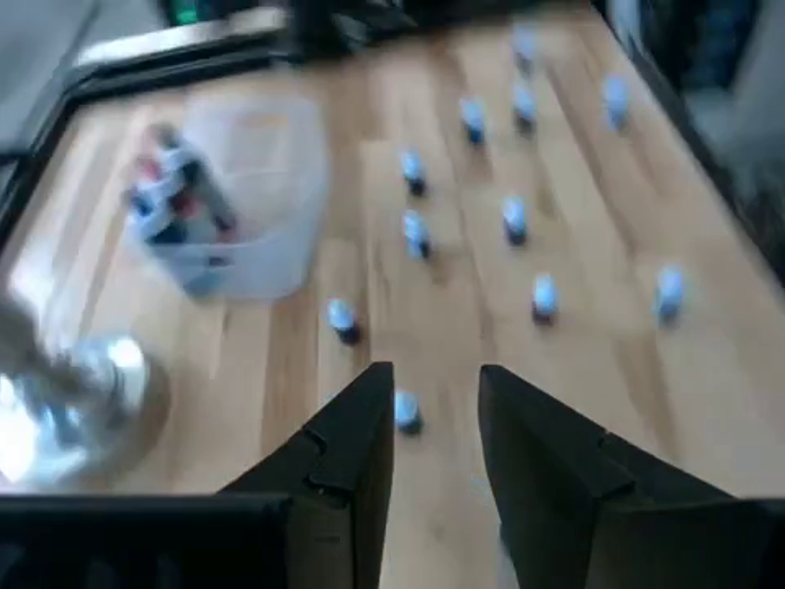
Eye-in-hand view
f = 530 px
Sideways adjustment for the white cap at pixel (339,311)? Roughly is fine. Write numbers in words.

fifty-six millimetres left

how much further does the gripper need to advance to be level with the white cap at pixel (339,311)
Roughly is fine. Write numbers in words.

two hundred ninety millimetres

